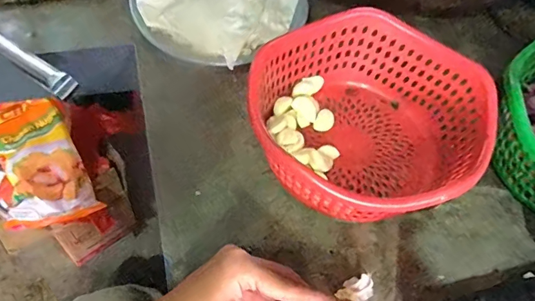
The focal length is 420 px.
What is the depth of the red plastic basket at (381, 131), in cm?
41.8
